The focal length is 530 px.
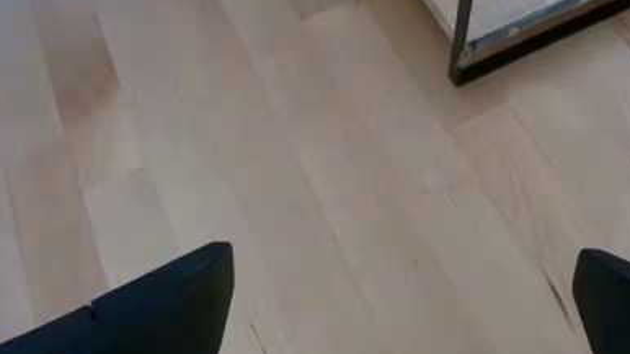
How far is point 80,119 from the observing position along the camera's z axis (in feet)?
1.29

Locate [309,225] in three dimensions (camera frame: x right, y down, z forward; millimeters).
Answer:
(-3, 31, 332)

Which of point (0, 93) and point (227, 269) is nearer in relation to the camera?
point (227, 269)

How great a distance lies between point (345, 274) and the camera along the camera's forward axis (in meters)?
0.32

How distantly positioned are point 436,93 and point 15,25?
0.34m

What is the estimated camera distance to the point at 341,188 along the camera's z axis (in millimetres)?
339

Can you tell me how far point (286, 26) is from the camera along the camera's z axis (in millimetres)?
397

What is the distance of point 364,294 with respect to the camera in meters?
0.31

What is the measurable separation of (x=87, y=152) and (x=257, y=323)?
0.17 metres

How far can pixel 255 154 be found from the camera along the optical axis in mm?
359

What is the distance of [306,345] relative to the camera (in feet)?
1.00

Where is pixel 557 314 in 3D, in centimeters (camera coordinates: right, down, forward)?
(13.7, 7.8, 28.7)

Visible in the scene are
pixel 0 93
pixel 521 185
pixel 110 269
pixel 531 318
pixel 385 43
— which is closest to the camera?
pixel 531 318

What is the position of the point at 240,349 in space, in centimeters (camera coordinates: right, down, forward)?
(-4.2, 10.0, 30.9)

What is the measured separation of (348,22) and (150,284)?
1.102ft

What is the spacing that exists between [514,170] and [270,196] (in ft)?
0.51

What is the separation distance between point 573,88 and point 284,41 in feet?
0.68

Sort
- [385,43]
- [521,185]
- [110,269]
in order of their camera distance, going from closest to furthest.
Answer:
[521,185], [110,269], [385,43]

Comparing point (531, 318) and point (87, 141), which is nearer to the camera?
point (531, 318)

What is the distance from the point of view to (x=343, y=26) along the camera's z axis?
15.33 inches

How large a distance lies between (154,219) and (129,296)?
28.1 centimetres

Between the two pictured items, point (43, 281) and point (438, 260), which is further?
point (43, 281)

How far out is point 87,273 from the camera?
0.34 m
